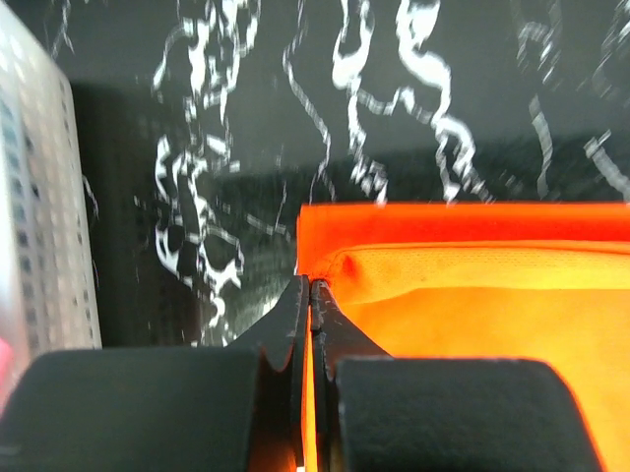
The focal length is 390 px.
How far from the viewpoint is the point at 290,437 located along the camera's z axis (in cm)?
6.5

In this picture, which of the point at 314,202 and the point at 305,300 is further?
the point at 314,202

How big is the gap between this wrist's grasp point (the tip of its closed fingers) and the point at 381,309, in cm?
7.2

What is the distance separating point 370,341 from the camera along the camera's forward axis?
0.283 feet

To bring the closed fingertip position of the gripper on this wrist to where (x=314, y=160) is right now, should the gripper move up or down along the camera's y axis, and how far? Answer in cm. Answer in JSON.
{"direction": "up", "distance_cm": 6.4}

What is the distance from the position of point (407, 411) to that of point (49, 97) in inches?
9.04

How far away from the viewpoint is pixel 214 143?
0.224 m

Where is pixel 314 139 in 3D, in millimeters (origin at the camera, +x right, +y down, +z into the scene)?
(-1, -58, 220)

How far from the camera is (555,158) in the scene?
0.693ft

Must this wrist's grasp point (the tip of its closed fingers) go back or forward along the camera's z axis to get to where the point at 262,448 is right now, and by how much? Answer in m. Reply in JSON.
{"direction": "back", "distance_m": 0.104}

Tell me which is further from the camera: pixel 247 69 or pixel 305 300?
pixel 247 69

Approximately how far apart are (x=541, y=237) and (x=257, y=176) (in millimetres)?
161

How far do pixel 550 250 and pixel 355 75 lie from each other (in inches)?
5.55

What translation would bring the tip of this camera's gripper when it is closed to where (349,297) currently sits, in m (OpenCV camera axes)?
(0.019, 0.011, 0.049)

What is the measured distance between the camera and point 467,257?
192mm

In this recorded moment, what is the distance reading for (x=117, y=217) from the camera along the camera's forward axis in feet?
0.750

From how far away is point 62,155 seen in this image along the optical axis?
198mm

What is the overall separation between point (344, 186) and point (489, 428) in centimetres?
19.4

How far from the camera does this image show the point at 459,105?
0.702ft

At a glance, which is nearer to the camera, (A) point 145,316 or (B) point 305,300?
(B) point 305,300

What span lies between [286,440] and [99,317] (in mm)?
211

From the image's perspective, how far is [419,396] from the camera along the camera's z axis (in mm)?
32

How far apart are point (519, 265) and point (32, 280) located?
22.4 centimetres

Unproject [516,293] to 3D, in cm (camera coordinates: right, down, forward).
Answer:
(11.0, 3.0, 21.1)

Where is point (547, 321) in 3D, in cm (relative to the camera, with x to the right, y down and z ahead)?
(12.9, 4.5, 21.2)
